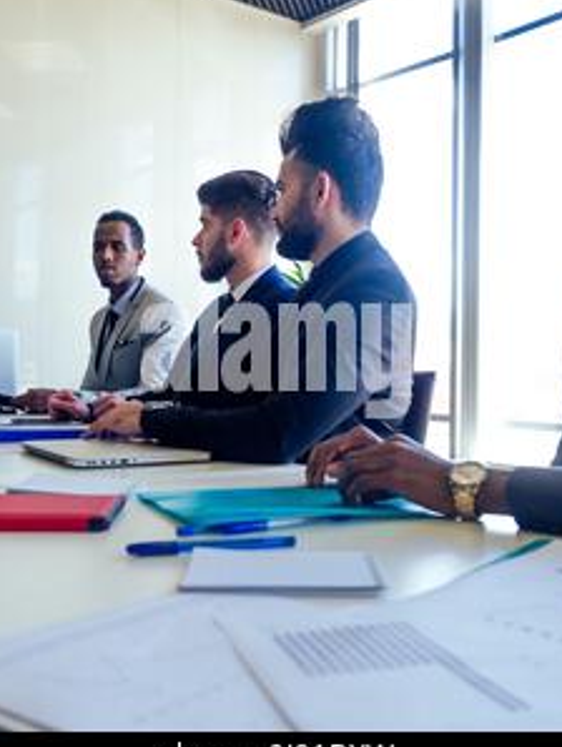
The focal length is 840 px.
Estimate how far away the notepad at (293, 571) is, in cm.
72.1
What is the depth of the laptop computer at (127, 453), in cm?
144.6
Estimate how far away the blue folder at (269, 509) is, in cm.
101.8
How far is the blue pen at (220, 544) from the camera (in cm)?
82.5
